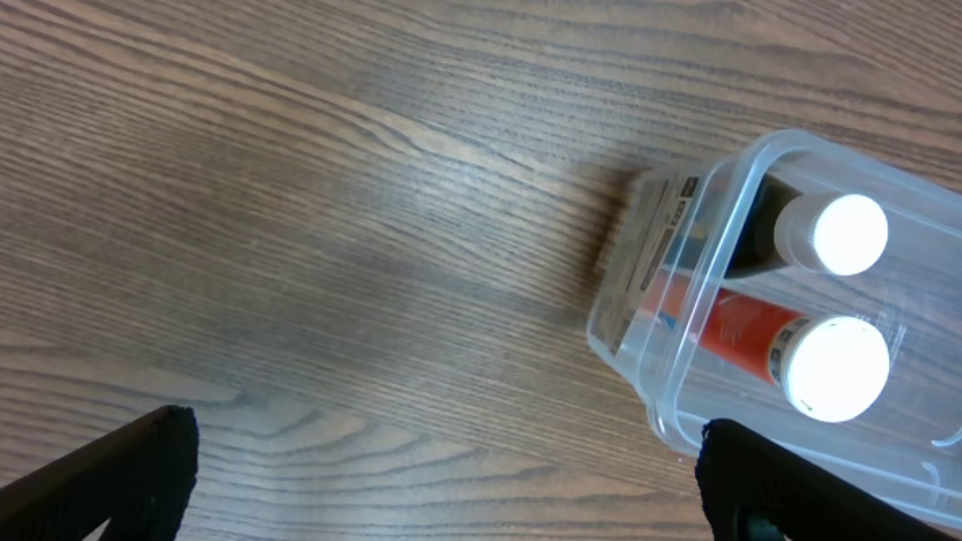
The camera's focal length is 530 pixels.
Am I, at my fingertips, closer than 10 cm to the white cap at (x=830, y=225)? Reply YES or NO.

NO.

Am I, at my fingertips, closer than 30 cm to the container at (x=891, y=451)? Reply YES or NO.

NO.

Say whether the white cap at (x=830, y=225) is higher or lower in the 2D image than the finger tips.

Higher.

